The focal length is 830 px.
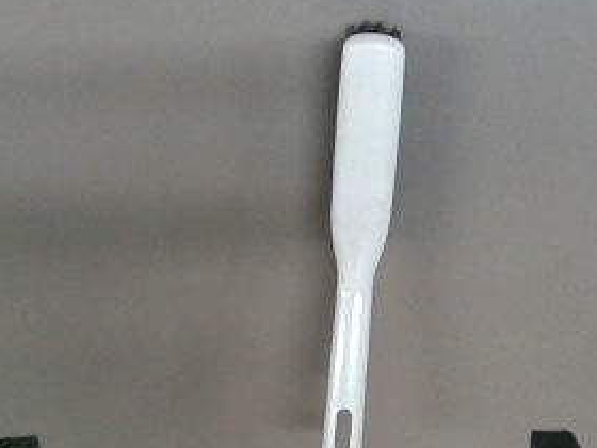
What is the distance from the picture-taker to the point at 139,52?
55.4 cm

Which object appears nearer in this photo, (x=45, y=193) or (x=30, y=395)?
(x=45, y=193)

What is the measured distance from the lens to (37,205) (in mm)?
591

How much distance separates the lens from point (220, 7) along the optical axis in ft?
1.775

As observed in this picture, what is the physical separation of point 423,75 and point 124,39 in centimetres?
20.2

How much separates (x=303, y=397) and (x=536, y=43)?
0.991 feet

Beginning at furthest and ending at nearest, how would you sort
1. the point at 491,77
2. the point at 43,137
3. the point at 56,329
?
1. the point at 56,329
2. the point at 43,137
3. the point at 491,77

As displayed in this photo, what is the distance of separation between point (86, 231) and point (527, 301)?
316mm

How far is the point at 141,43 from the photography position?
1.811 ft

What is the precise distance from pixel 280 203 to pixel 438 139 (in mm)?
117

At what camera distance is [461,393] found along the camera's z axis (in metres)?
0.609

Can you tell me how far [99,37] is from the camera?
553 mm

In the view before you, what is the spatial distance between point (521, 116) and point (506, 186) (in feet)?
0.163

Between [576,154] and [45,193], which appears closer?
[576,154]

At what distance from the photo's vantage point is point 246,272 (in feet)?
1.946

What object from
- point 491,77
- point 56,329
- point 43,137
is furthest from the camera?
point 56,329

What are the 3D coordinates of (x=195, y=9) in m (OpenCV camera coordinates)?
(-0.069, -0.143, 0.542)

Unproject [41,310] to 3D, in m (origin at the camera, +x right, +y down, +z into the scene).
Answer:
(-0.185, 0.061, 0.614)

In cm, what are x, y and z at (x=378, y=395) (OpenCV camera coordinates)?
(5.9, 12.4, 61.4)

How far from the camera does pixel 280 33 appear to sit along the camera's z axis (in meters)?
0.543

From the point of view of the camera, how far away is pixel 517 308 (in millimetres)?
586

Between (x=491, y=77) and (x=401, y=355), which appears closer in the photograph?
(x=491, y=77)

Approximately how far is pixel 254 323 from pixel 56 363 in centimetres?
15.1
